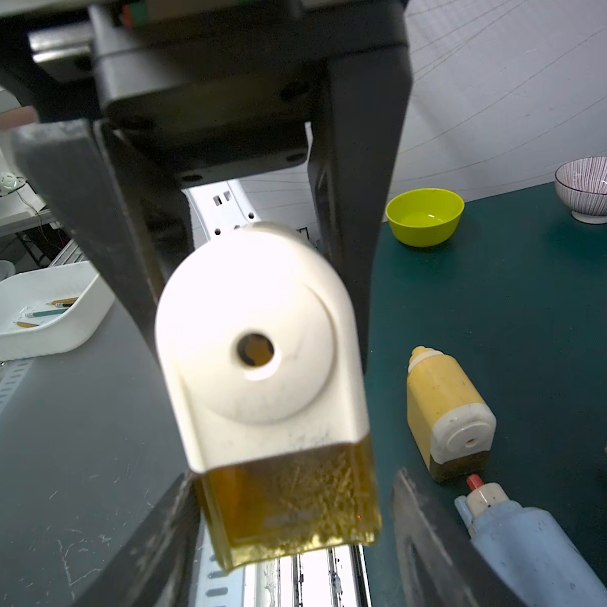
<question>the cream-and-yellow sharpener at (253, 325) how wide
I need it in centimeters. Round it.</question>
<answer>4 cm</answer>
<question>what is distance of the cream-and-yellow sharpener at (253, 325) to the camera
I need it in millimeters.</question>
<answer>71 mm</answer>
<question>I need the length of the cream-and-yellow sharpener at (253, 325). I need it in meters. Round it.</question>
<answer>0.08 m</answer>
